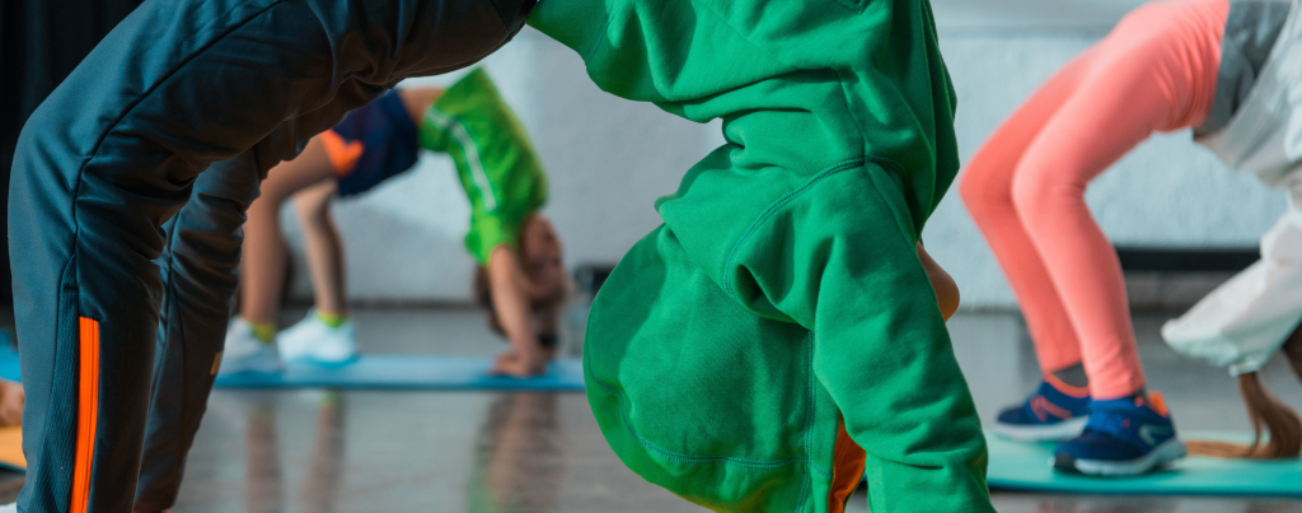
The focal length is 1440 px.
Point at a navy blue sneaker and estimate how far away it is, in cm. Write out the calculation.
Pixel: (1123, 439)
Edge pixels: (1053, 458), (1175, 424)
Size in pixels = √((1175 - 1053)² + (458 - 424)²) = 127 px
Actual size ≈ 21.3 cm
Depth = focal length · actual size / size in pixels = 1440 · 21.3 / 127 = 241.5 cm
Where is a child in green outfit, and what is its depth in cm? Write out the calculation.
Pixel: (375, 161)
Edge pixels: (242, 280), (544, 181)
Size in pixels = √((544 - 242)² + (280 - 181)²) = 318 px
Actual size ≈ 77.3 cm
Depth = focal length · actual size / size in pixels = 1440 · 77.3 / 318 = 350.0 cm
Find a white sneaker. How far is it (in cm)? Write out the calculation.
Pixel: (318, 341)
Edge pixels: (276, 340), (356, 343)
Size in pixels = √((356 - 276)² + (343 - 340)²) = 80 px
Actual size ≈ 19.9 cm
Depth = focal length · actual size / size in pixels = 1440 · 19.9 / 80 = 358.2 cm
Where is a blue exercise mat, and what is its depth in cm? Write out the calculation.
Pixel: (410, 376)
Edge pixels: (216, 381), (581, 376)
Size in pixels = √((581 - 216)² + (381 - 376)²) = 365 px
Actual size ≈ 84.7 cm
Depth = focal length · actual size / size in pixels = 1440 · 84.7 / 365 = 334.2 cm
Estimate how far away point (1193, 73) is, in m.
2.42
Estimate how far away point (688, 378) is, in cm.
172.8
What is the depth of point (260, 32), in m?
1.58
